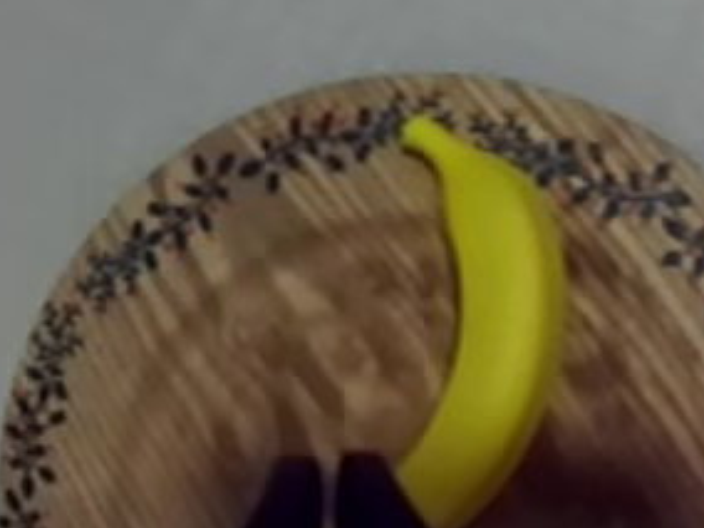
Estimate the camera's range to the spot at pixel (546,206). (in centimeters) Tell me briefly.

Along the camera's viewing axis, the spot at pixel (546,206) is 34.4 cm out.

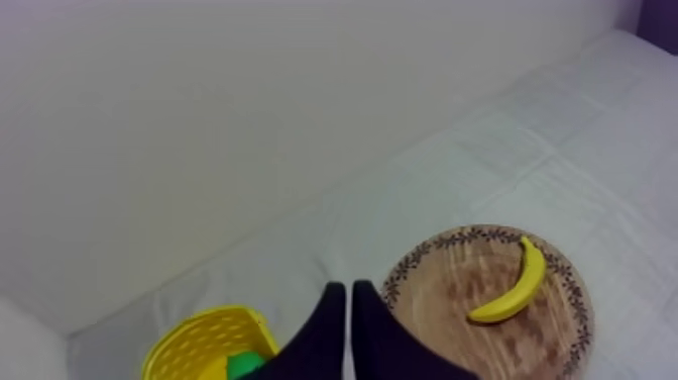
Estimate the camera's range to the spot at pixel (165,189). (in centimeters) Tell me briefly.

Along the camera's viewing axis, the spot at pixel (165,189) is 54.0 cm out.

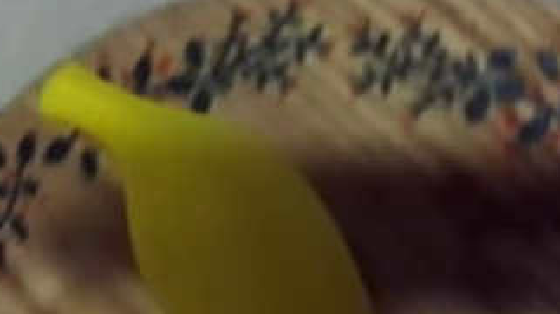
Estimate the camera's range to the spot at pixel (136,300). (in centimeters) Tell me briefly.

Along the camera's viewing axis, the spot at pixel (136,300) is 18.7 cm out.

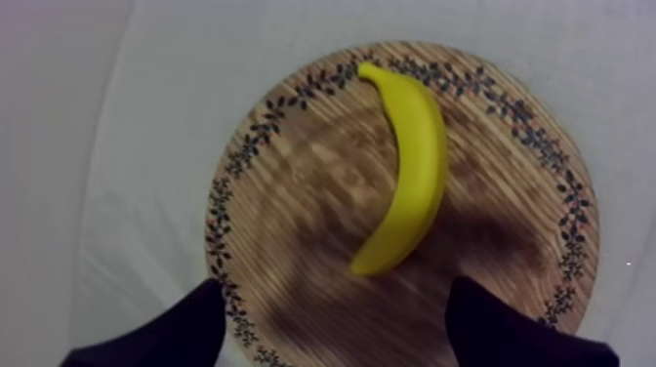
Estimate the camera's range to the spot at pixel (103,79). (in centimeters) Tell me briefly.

Along the camera's viewing axis, the spot at pixel (103,79) is 39.7 cm out.

